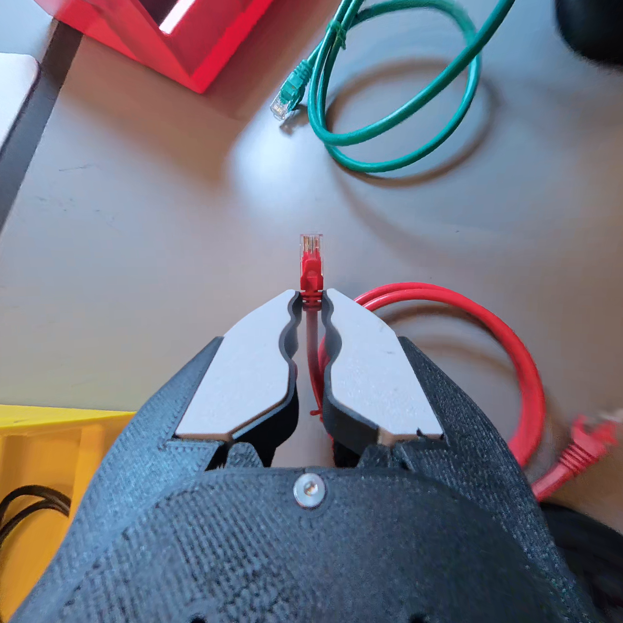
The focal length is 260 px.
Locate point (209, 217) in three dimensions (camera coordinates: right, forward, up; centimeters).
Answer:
(-8.0, 20.6, 7.4)

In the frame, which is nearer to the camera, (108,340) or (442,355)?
(442,355)

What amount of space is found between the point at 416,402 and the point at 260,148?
0.708ft

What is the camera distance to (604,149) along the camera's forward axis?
0.502 feet

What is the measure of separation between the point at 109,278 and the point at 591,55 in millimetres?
368

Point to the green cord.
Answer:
[398,111]

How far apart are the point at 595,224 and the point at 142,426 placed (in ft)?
0.764

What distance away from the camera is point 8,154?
272mm

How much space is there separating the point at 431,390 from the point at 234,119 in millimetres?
251

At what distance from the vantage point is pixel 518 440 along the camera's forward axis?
13.5 cm

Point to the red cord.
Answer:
[510, 338]

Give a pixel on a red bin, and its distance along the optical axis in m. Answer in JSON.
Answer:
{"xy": [162, 37], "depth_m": 0.174}

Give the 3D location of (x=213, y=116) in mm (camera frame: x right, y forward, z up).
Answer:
(-84, 222, 166)

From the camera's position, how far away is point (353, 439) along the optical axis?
7.0 centimetres

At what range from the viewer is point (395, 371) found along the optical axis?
8.1 centimetres

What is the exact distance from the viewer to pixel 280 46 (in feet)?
0.718

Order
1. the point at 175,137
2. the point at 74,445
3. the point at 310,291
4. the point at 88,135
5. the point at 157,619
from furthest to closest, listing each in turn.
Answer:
the point at 88,135 → the point at 175,137 → the point at 74,445 → the point at 310,291 → the point at 157,619

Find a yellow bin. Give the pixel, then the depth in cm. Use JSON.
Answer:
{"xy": [40, 448], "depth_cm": 19.8}

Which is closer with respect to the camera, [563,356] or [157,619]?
[157,619]

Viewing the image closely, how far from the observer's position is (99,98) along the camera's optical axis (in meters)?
0.257

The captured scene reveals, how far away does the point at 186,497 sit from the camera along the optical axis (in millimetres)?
49
